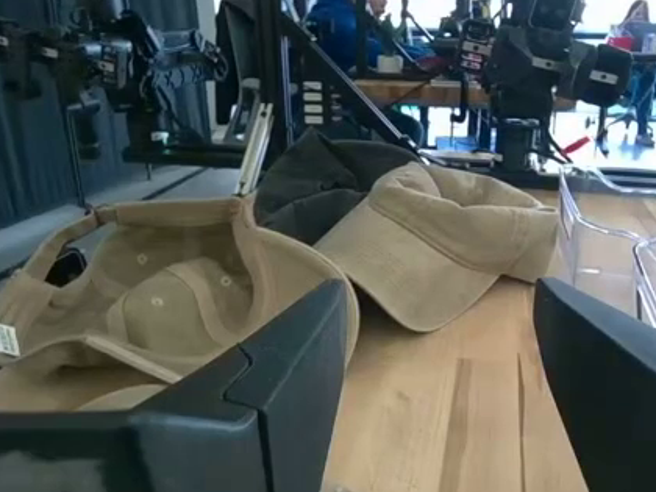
(1) Would pushing the upturned cap @ (156,310) toward the tan cap @ (453,255) send it rightward in this image?
Solution: yes
(2) If the left and right halves of the photo were swapped, would the upturned cap @ (156,310) end up in the left half?
Solution: no
